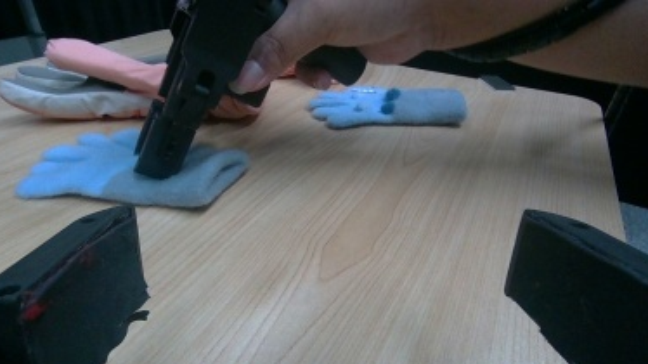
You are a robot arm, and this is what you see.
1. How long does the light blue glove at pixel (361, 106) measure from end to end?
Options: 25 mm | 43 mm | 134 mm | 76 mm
134 mm
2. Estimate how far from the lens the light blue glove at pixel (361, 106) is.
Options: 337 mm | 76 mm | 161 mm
337 mm
